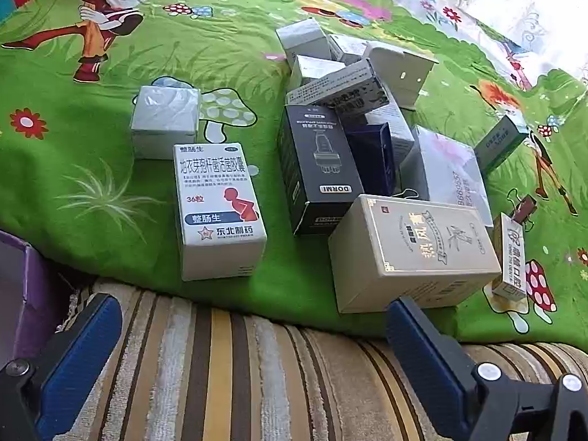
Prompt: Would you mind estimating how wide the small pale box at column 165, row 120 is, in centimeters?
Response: 4.4 cm

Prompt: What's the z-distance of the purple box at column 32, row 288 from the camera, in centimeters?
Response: 16.2 cm

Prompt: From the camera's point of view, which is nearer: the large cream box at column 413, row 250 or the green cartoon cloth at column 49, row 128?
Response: the large cream box

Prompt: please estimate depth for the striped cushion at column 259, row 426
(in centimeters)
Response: 11.3 cm

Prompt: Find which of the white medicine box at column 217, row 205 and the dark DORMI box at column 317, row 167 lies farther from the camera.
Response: the dark DORMI box

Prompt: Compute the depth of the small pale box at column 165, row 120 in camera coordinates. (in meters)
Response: 0.208 m

